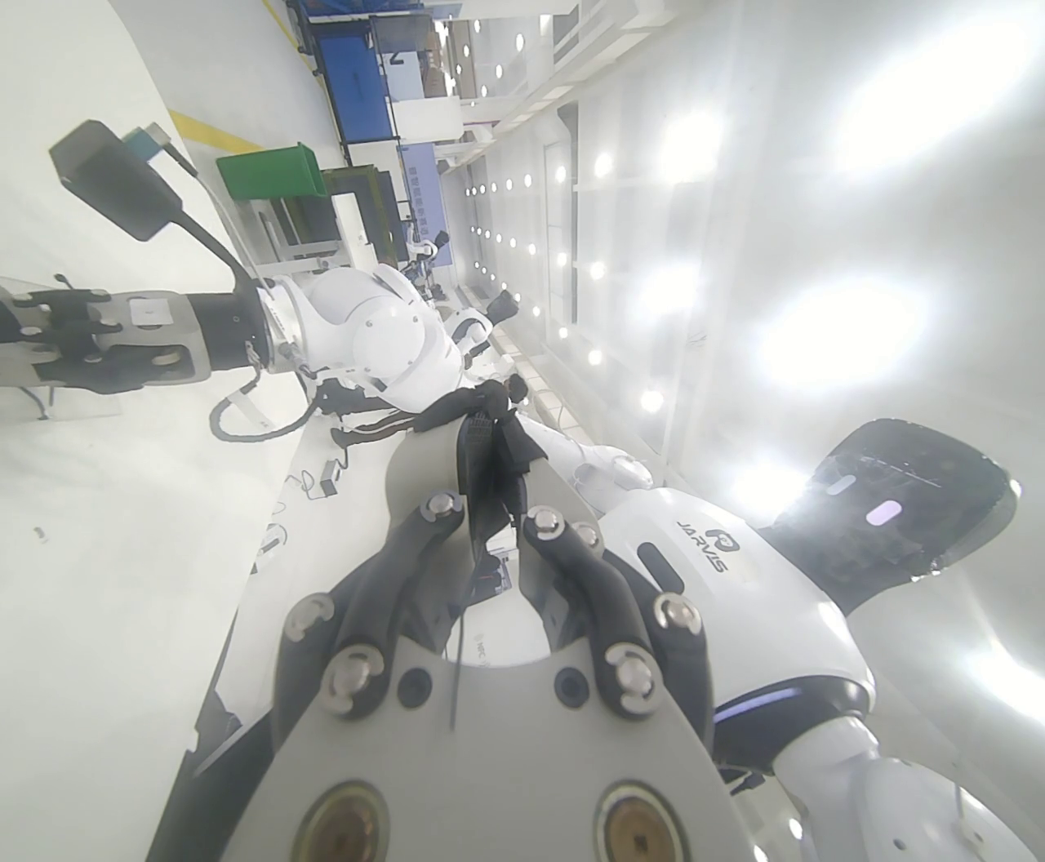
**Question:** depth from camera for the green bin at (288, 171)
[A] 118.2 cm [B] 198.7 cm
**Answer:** [B]

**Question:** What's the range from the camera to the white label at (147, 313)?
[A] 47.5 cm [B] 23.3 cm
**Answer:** [B]

